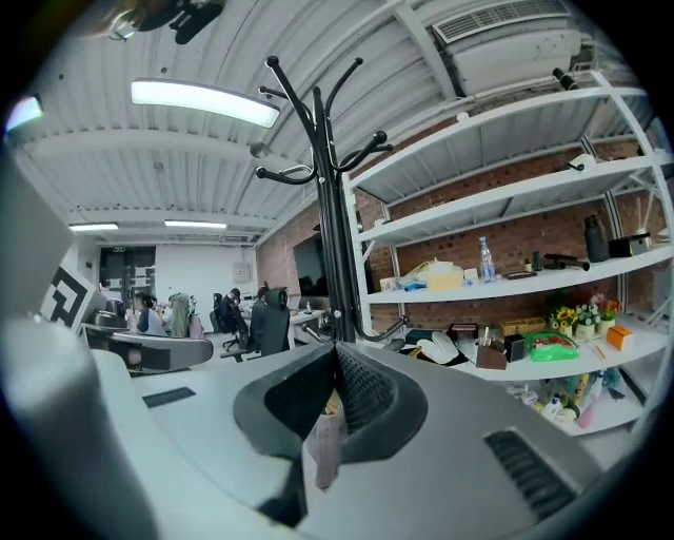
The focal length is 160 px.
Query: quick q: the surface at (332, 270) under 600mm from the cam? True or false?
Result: True
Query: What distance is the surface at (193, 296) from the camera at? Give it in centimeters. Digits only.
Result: 293.5
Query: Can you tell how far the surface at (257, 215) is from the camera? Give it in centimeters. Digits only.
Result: 342.7
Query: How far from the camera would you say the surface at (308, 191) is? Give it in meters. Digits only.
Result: 2.463
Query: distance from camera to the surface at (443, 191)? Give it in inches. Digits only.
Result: 45.2
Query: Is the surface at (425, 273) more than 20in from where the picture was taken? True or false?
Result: True
